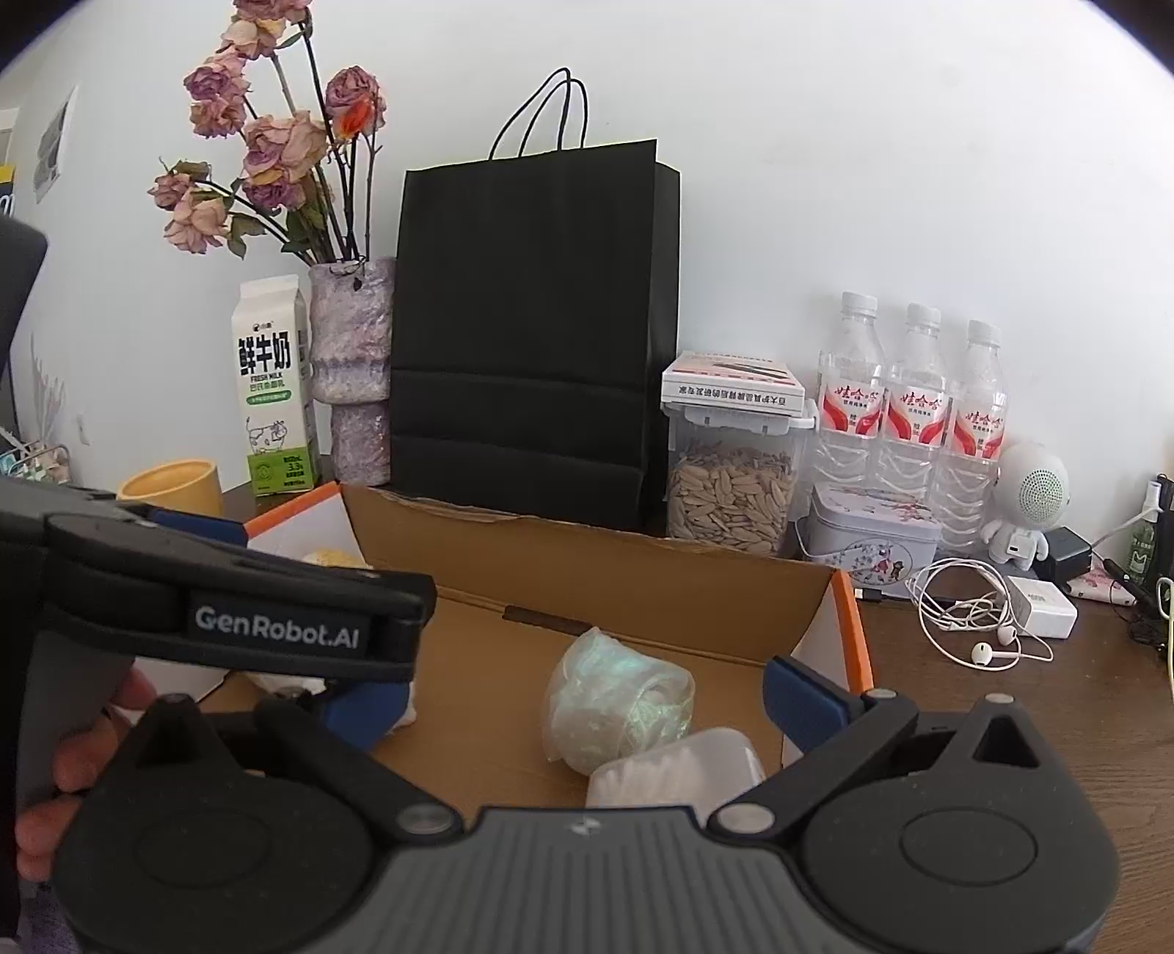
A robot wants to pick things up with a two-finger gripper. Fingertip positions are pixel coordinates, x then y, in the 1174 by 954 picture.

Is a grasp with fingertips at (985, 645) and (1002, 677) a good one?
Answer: Yes

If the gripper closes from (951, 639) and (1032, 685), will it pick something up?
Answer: Yes

